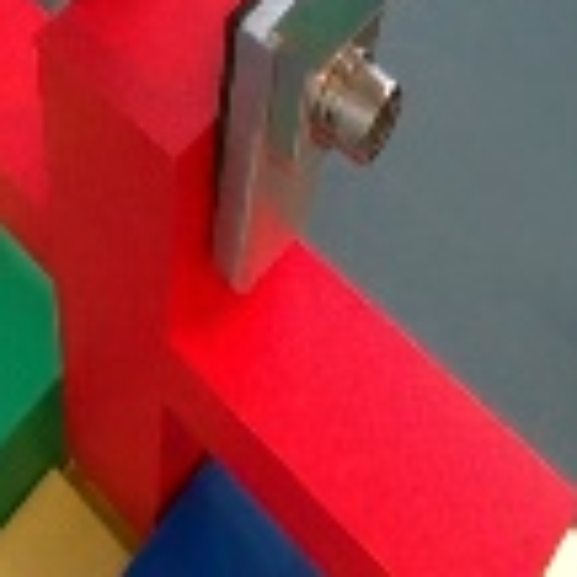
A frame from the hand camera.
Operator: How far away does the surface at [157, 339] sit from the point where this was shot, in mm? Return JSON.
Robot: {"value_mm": 145}
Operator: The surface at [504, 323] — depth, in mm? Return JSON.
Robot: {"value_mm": 320}
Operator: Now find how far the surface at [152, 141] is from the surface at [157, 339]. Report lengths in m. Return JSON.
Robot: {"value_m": 0.034}
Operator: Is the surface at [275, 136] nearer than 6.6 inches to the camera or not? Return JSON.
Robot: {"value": true}
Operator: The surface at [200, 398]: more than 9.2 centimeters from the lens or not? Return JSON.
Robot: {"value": true}
